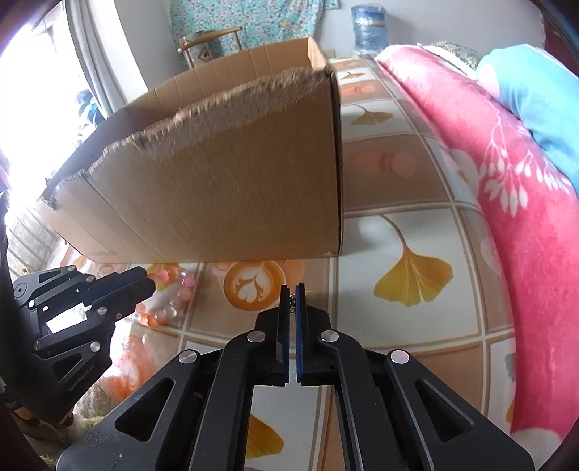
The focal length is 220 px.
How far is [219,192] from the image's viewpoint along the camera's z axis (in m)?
0.10

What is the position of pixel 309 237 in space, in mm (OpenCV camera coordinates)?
(8, -1, 124)

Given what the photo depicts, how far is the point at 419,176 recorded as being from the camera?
158 mm

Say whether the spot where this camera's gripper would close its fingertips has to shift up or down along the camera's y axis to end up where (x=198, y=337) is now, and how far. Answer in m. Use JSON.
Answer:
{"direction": "down", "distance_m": 0.027}

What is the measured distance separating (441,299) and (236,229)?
0.408 feet

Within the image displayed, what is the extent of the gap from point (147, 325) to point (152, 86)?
1.72 meters

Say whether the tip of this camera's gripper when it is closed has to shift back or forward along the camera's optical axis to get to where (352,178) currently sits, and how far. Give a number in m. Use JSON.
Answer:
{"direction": "forward", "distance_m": 0.047}

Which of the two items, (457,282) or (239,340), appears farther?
(457,282)

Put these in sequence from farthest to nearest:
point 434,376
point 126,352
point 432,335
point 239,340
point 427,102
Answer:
point 427,102 > point 126,352 > point 432,335 > point 239,340 > point 434,376

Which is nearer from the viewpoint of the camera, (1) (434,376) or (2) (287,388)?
(1) (434,376)

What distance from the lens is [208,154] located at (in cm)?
7.7

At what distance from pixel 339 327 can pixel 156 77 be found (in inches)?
73.38

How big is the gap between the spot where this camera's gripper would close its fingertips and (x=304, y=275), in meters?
0.02

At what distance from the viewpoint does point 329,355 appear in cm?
7.3

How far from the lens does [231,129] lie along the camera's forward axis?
0.226 feet

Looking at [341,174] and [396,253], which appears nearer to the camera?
[341,174]

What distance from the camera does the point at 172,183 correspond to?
8.9cm

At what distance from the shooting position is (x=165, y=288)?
14.9cm

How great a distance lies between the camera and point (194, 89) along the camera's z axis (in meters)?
0.22

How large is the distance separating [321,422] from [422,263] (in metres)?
0.11

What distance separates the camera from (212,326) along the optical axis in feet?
0.42

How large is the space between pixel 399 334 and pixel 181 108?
34.7 centimetres

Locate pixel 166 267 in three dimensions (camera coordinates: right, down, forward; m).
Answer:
(-0.107, 0.023, 0.161)

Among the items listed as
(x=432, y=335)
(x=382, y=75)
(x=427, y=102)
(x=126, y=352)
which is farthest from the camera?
(x=382, y=75)

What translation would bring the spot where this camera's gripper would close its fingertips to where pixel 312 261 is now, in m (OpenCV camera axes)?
(0.010, -0.022, 0.014)

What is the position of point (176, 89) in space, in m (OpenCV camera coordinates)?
(-0.161, -0.201, 0.219)

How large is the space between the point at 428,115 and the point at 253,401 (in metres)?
0.39
